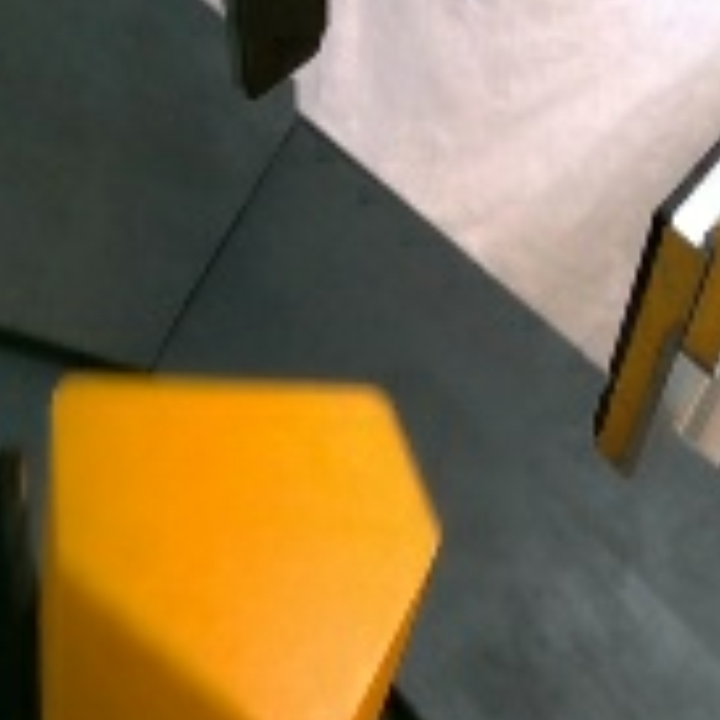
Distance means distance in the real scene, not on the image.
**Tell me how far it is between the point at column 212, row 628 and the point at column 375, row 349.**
37 cm

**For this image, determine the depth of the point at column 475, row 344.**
49 cm

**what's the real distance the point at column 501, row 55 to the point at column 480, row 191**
9 cm

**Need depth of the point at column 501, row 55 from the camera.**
68 cm

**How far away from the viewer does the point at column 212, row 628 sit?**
12 cm

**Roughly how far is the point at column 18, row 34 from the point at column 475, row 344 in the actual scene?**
28 cm

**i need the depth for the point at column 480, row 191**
66 cm

